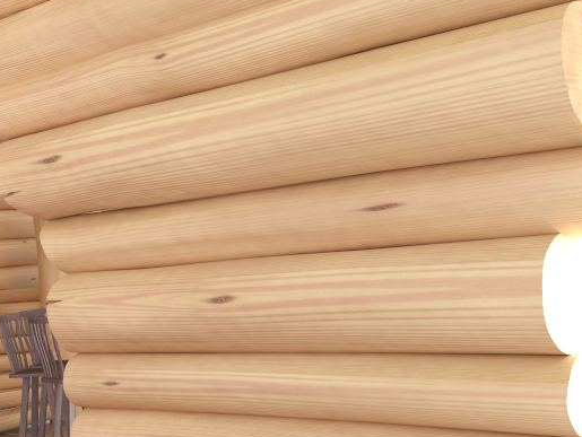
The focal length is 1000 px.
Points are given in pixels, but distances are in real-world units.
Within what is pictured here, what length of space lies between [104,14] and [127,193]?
3.06 feet

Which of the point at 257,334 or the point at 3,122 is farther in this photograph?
the point at 3,122

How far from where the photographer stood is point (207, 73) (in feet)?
15.8

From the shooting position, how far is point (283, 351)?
4623 millimetres

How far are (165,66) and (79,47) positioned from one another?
702mm

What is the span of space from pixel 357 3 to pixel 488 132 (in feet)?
2.64

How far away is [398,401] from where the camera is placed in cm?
411

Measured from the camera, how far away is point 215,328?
15.5 feet

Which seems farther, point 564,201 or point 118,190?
point 118,190

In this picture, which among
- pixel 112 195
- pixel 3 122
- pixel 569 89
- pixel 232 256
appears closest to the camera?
pixel 569 89

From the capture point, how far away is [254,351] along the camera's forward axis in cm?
473

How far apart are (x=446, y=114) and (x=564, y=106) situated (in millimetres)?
447

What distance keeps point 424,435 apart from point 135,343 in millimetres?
1732

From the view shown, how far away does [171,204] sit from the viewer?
16.9 ft

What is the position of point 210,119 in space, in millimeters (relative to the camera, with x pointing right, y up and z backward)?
(-374, 461, -4657)

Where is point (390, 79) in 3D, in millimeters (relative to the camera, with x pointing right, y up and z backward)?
(388, 547, -4035)

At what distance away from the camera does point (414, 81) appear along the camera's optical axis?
396 centimetres

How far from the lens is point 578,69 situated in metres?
3.69

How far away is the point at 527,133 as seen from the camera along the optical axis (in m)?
3.79

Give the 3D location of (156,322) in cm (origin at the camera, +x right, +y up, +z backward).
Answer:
(-67, -52, -494)

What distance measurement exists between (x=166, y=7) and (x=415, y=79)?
151 centimetres

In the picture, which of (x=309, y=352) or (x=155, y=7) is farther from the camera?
(x=155, y=7)

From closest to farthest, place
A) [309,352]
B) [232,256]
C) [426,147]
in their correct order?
[426,147] < [309,352] < [232,256]
